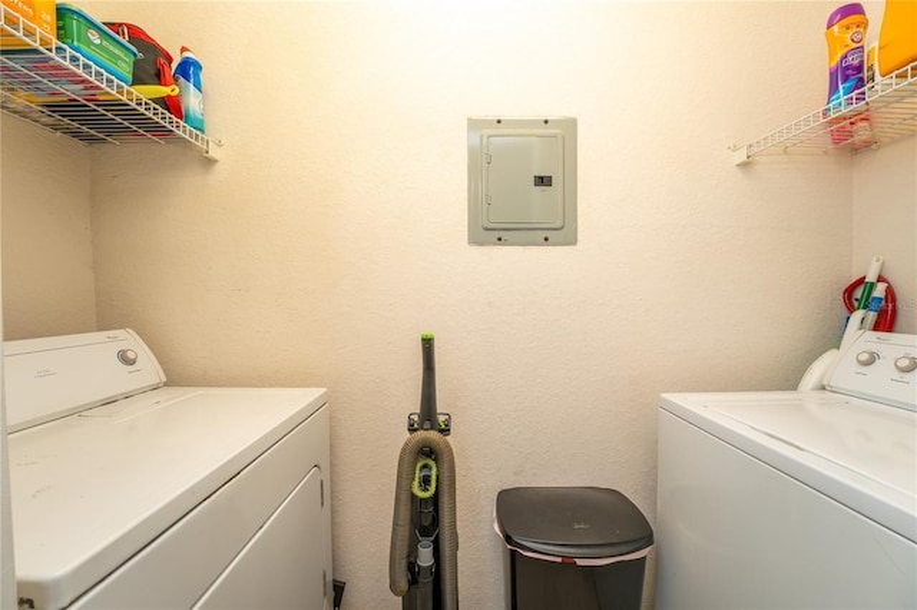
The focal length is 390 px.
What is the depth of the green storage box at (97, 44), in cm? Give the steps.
Endpoints: (56, 16), (133, 68)
Actual size ~ 20.8 cm
Size in pixels = sqrt((133 - 56)**2 + (68 - 16)**2) = 93 px
Distance from the camera = focal length * actual size / size in pixels = 390 * 20.8 / 93 = 87.2 cm
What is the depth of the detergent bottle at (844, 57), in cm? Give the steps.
Endpoints: (846, 4), (846, 106)
Actual size ~ 26.4 cm
Size in pixels = 106 - 4 = 102 px
Distance from the camera = focal length * actual size / size in pixels = 390 * 26.4 / 102 = 100.9 cm
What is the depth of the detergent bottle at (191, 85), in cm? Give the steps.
Endpoints: (187, 47), (191, 128)
Actual size ~ 23.9 cm
Size in pixels = sqrt((191 - 187)**2 + (128 - 47)**2) = 81 px
Distance from the camera = focal length * actual size / size in pixels = 390 * 23.9 / 81 = 115.1 cm
